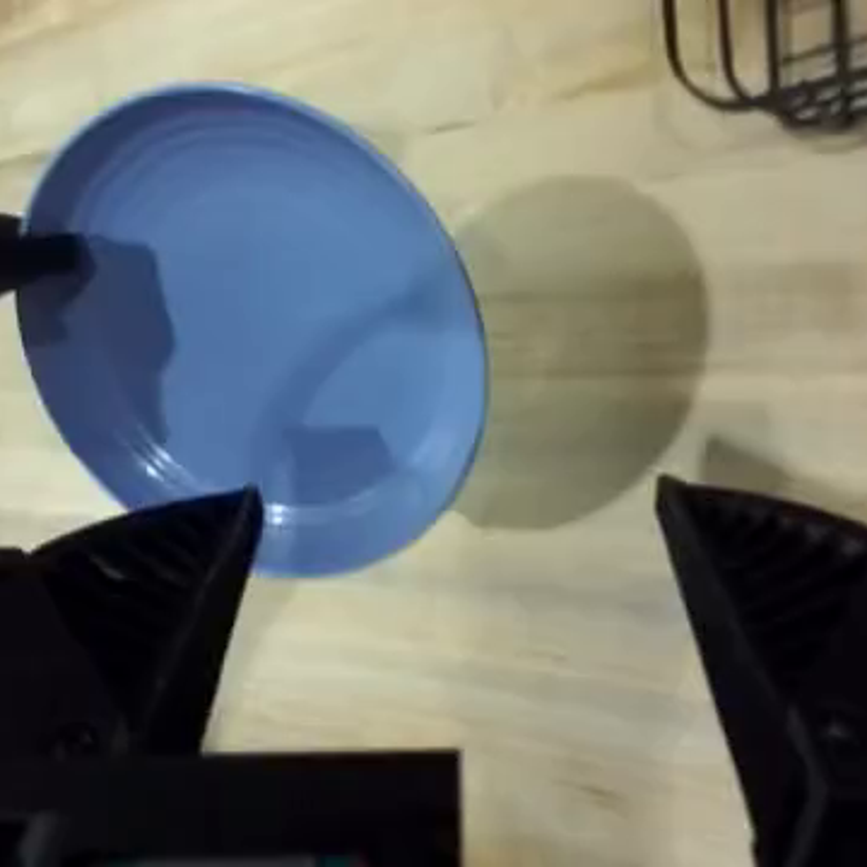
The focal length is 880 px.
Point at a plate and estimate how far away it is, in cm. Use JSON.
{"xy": [256, 326], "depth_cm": 32.3}
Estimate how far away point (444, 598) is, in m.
0.470
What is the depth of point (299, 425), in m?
0.331
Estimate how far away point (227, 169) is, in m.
0.296
